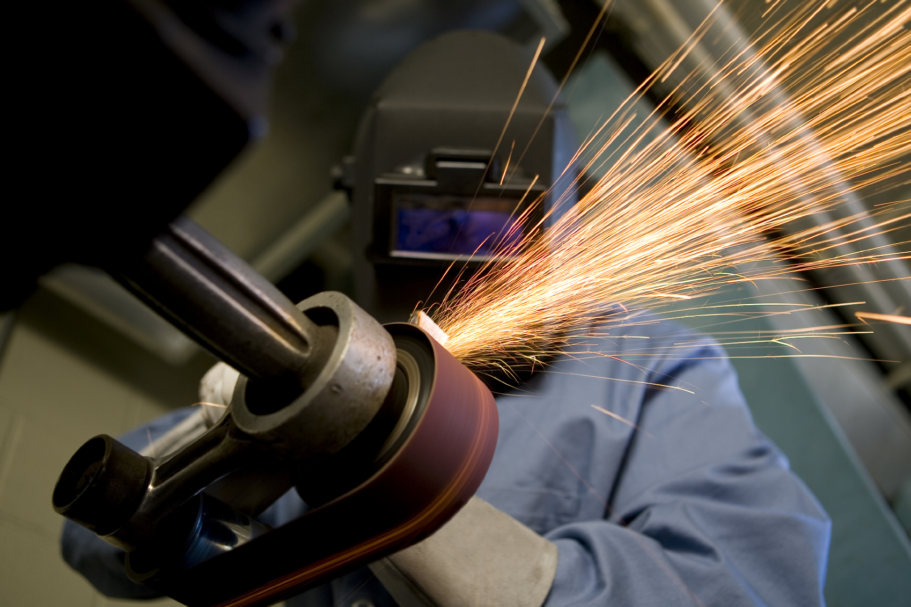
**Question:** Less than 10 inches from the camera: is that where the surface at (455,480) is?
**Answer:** No.

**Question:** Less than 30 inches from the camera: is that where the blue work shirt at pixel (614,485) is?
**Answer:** Yes.

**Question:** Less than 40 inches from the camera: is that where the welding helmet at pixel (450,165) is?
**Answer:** Yes.

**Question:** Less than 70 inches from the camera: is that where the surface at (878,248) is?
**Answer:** Yes.

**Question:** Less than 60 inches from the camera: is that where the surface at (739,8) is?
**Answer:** Yes.

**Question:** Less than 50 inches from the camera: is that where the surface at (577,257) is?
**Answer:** Yes.

